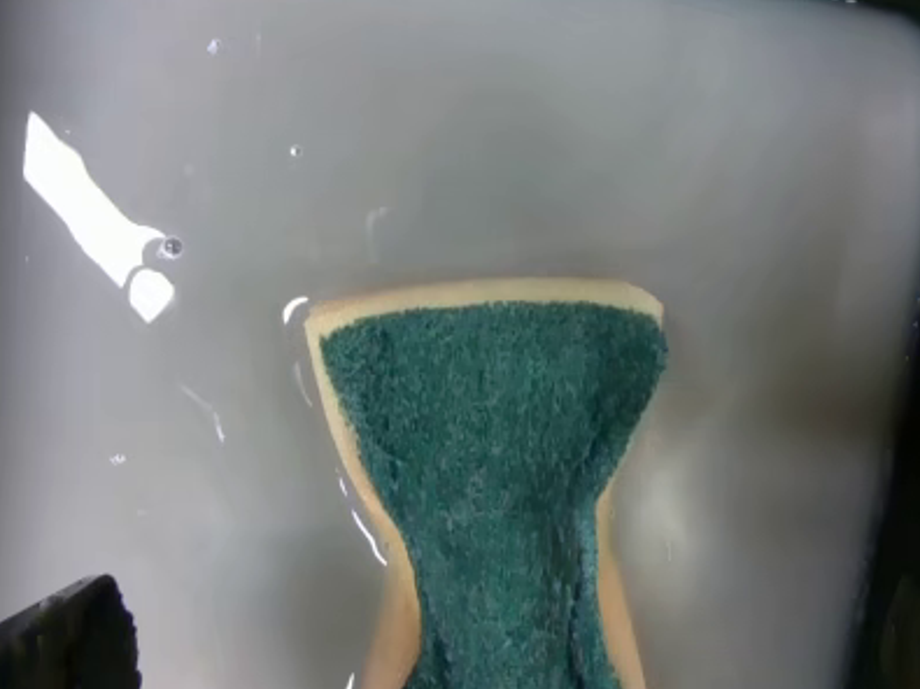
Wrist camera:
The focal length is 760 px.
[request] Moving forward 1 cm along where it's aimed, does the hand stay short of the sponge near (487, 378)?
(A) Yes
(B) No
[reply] A
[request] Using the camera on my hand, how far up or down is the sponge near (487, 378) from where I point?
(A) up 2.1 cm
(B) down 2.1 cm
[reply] A
